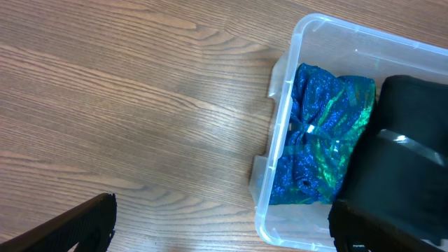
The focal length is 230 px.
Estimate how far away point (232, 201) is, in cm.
39.2
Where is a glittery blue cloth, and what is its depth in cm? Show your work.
Location: (333, 100)
Endpoints: (310, 203), (337, 78)
Size in pixels = √((337 - 310)² + (203 - 78)²) = 128 px
Physical size ≈ 19.5 cm
Distance from the camera = focal length × physical size / size in pixels = 230 × 19.5 / 128 = 35.0 cm
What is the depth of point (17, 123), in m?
0.356
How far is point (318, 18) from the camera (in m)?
0.264
